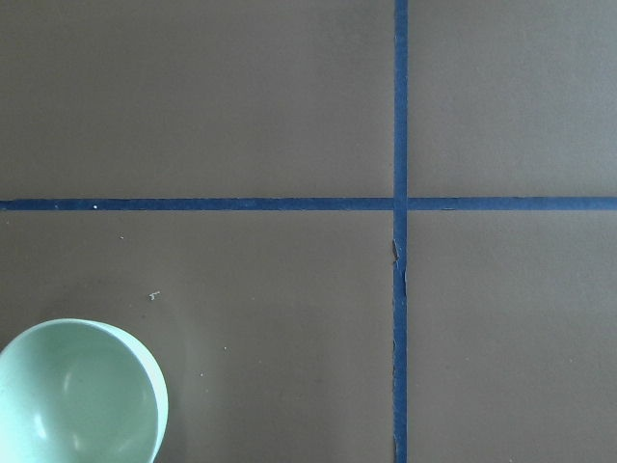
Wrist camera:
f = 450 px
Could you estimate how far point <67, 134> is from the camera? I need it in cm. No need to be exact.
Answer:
38
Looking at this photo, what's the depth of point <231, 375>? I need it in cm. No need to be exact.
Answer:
36
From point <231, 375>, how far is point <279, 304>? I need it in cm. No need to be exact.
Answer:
7
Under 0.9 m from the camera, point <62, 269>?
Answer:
yes
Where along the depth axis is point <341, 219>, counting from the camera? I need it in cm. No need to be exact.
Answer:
35
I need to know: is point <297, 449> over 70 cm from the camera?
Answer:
no
